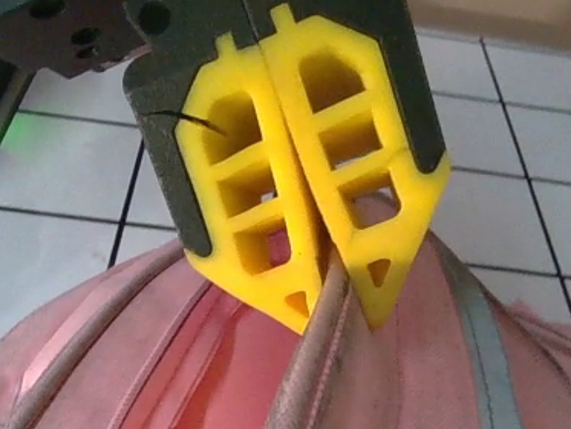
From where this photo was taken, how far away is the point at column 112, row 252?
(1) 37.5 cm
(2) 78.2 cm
(1)
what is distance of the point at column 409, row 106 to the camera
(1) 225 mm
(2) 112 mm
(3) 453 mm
(2)
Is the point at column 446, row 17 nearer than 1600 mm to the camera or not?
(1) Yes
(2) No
(1)
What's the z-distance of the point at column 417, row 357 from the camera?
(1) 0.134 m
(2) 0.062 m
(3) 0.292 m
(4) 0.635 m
(1)
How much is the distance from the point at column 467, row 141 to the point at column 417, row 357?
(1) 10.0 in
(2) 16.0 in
(2)
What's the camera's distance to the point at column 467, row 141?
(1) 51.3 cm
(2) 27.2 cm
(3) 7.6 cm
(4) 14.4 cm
(1)
